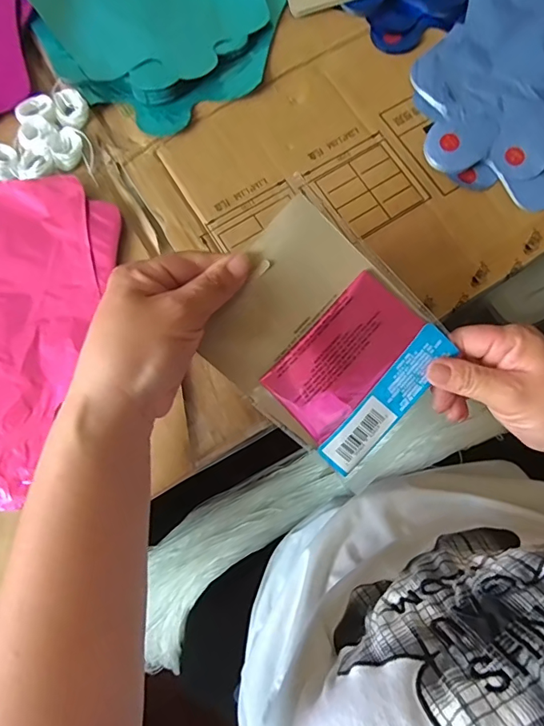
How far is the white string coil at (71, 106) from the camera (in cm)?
37.4
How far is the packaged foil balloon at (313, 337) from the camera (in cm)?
28.9
